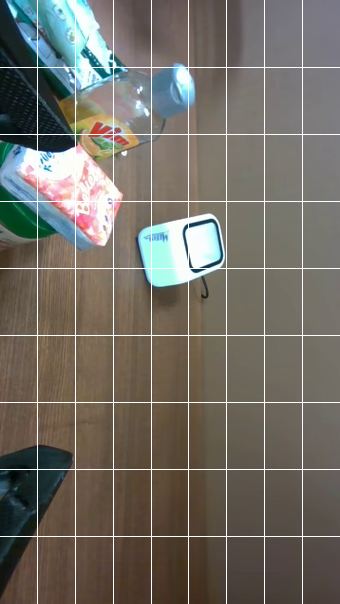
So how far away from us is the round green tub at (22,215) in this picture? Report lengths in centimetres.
18.7cm

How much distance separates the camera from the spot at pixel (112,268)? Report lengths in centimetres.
39.0cm

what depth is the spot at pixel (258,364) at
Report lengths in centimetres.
55.6cm

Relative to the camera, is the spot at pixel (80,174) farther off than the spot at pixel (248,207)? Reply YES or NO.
NO

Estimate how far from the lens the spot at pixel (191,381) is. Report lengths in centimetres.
55.6cm

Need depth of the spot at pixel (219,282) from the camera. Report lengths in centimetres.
61.9cm

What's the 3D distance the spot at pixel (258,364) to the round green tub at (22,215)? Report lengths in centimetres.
47.8cm

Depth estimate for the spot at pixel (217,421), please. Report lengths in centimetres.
58.0cm

